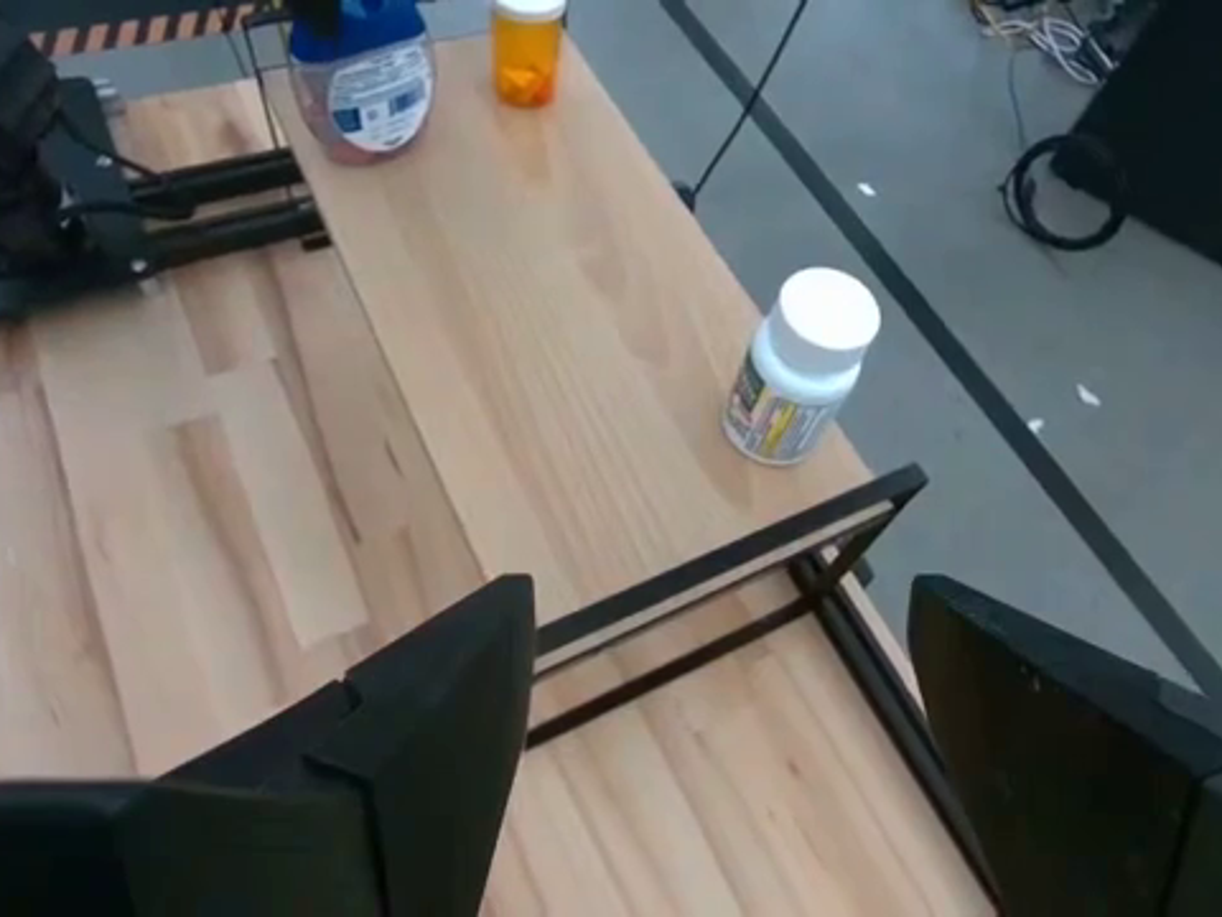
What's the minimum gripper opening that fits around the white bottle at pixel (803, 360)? 4.8 cm
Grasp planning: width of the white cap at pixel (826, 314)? 4.1 cm
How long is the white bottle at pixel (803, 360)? 9.9 cm
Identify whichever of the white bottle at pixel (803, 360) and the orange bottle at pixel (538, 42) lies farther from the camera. The orange bottle
